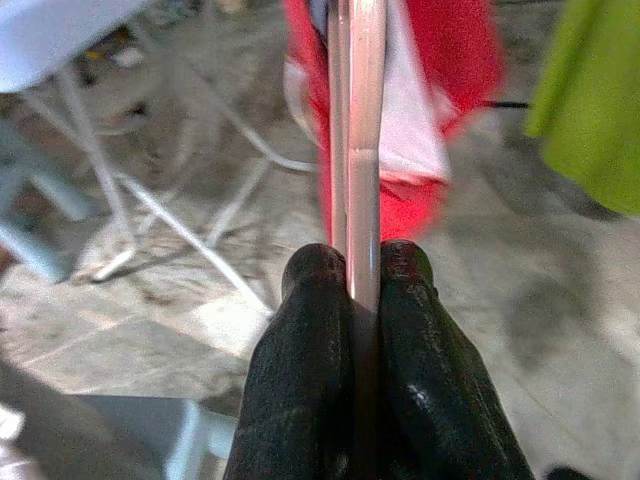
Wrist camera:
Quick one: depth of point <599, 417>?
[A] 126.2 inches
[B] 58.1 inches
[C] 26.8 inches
[C] 26.8 inches
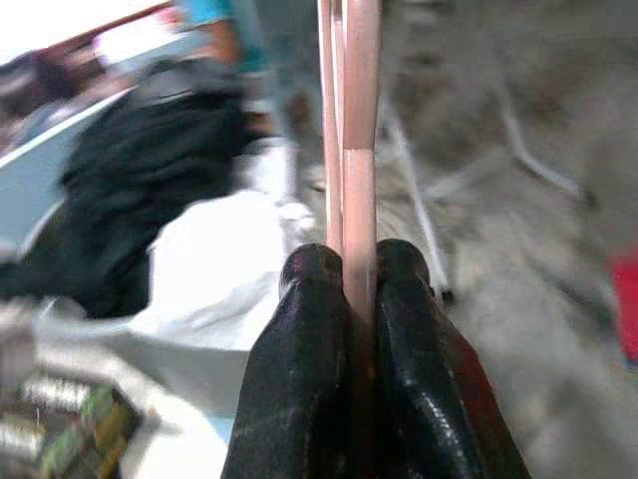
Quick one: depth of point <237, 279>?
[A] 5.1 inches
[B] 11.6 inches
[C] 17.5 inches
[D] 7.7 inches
[B] 11.6 inches
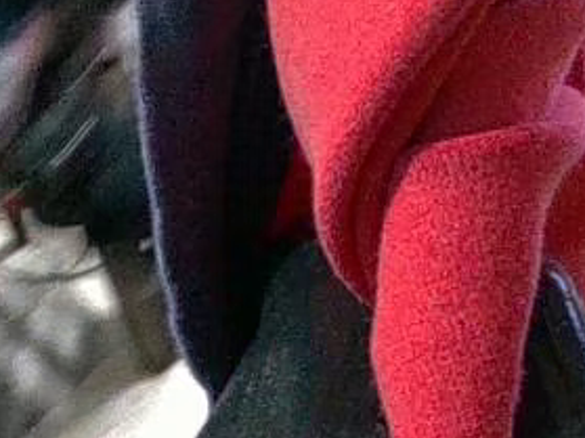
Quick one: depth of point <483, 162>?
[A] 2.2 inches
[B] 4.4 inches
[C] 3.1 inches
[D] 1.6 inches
[A] 2.2 inches
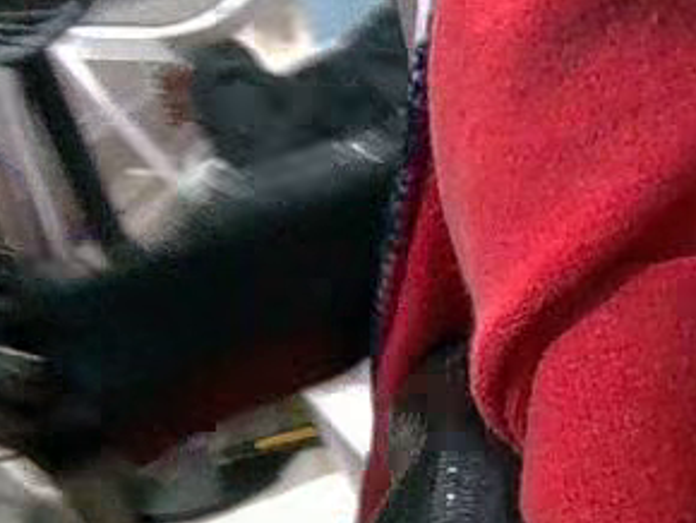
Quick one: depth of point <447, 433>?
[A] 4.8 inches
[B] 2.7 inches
[B] 2.7 inches
